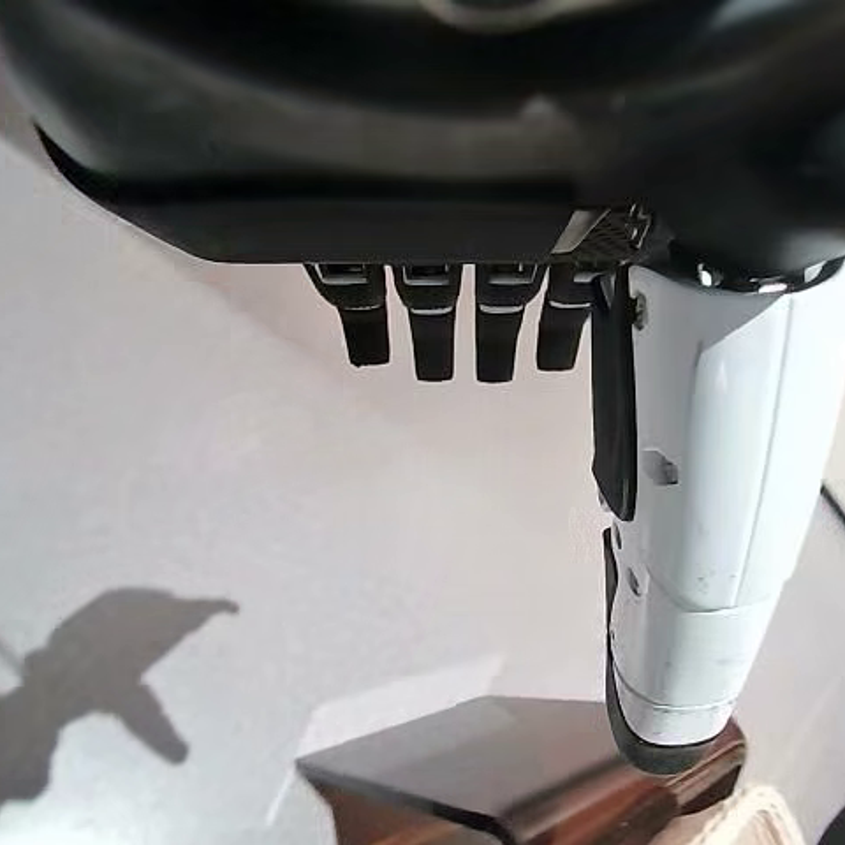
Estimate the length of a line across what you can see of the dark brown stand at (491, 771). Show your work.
Real size ~ 42.7 cm
Endpoints: (301, 771), (738, 771)
Size in the image = 738 - 301 = 437 px
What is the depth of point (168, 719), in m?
0.570
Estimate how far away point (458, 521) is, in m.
0.908
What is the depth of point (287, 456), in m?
0.794
